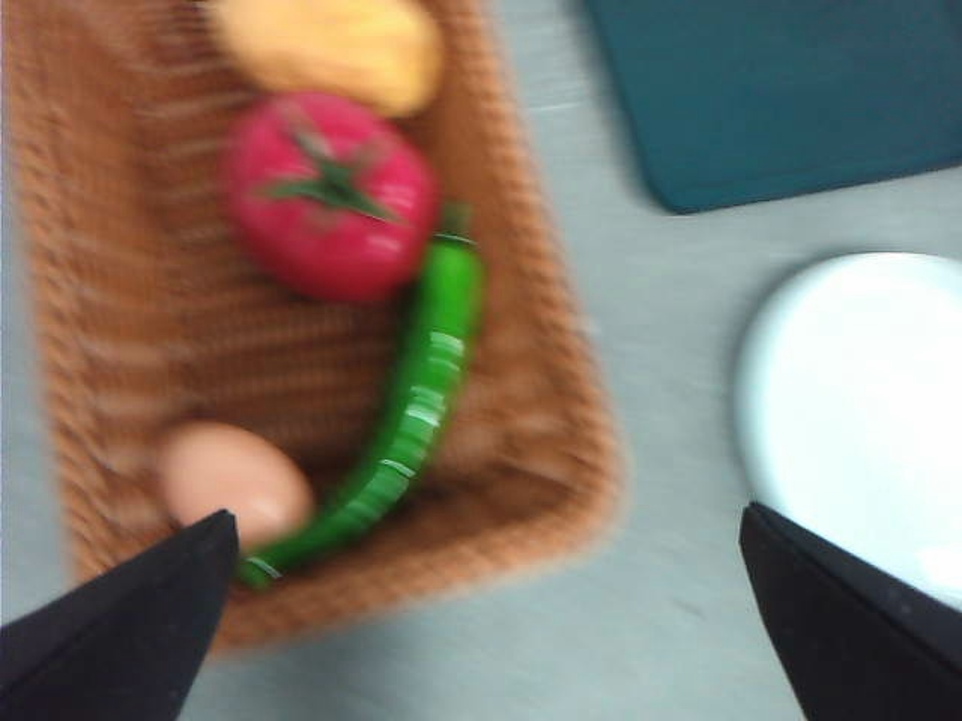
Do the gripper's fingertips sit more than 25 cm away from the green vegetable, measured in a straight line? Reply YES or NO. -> NO
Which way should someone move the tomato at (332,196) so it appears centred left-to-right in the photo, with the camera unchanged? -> Right
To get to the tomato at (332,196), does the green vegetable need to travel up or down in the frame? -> Up
